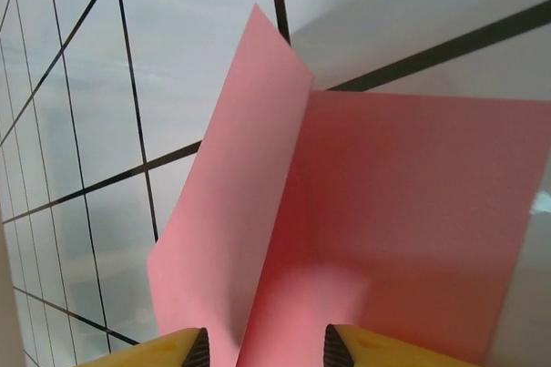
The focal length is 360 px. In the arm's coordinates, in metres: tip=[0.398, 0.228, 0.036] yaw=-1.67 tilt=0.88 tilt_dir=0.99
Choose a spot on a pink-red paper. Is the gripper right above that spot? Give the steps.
Pink-red paper: at (390, 235)
Spot straight below the gripper: (318, 322)
Offset right in the image ≈ 0.021 m
Offset up in the image ≈ 0.028 m
Image right, in the arm's axes = (cos(yaw), sin(yaw)) = (cos(-1.67), sin(-1.67)) = (-0.099, -0.995)
Image up, in the arm's axes = (-sin(yaw), cos(yaw)) = (0.995, -0.099)
Move = offset right * image right + offset up * image up = 0.021 * (-0.099, -0.995) + 0.028 * (0.995, -0.099) = (0.026, -0.024) m
New position = tip + move = (0.398, 0.228) + (0.026, -0.024) = (0.424, 0.204) m
Distance to move = sqrt(0.026^2 + (-0.024)^2) = 0.035 m
Lined up (within 0.02 m)? 0.035 >= 0.02, so no
